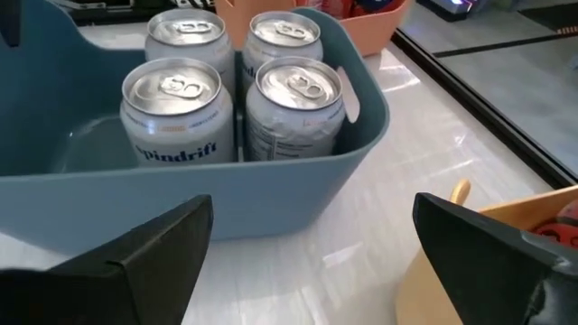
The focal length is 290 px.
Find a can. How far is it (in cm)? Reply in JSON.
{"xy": [295, 106], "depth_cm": 18.0}
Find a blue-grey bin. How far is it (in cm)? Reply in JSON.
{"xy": [67, 210], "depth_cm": 16.8}
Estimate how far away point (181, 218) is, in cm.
8.2
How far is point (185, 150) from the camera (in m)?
0.177
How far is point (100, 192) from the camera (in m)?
0.155
